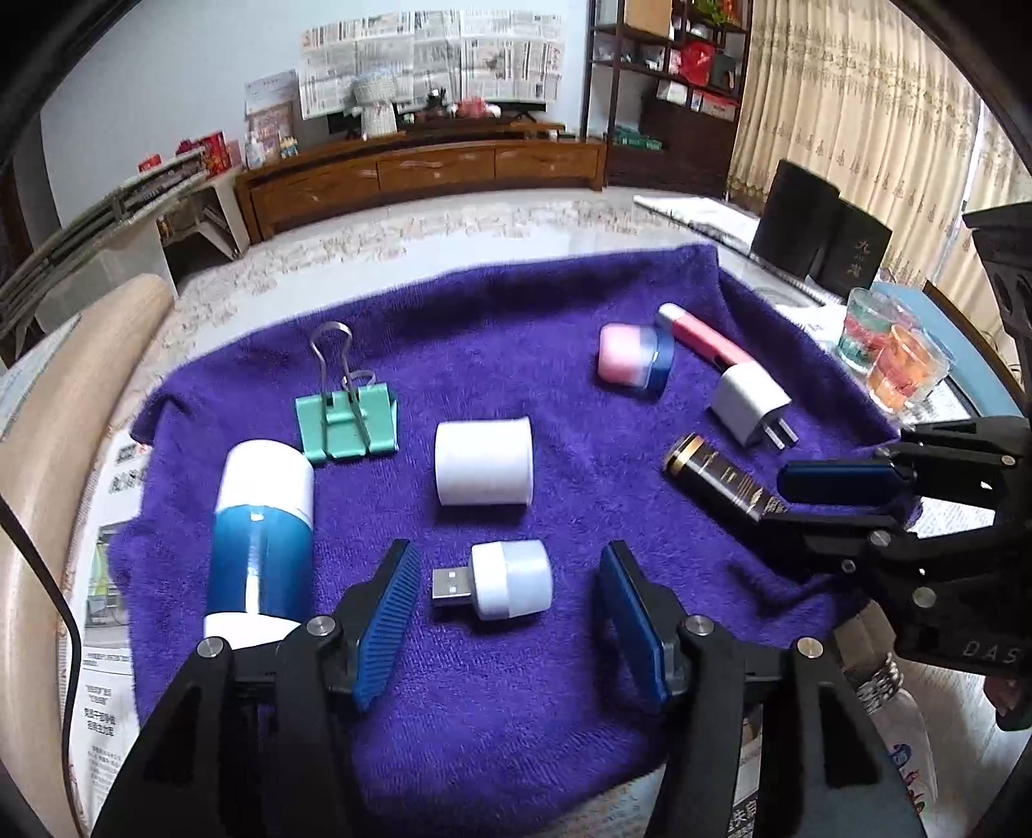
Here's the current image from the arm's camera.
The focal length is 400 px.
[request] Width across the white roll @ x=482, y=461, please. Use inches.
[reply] The physical width of the white roll @ x=482, y=461 comes out to 1.2 inches.
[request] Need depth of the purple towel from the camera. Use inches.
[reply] The purple towel appears at a camera distance of 3.6 inches.
